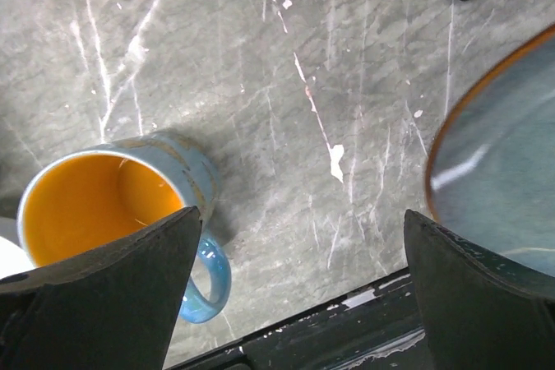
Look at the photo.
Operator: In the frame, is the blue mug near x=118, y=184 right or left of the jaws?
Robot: Left
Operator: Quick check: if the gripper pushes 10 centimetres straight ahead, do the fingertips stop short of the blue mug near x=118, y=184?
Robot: Nope
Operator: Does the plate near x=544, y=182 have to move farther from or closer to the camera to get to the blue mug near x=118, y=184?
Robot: Farther
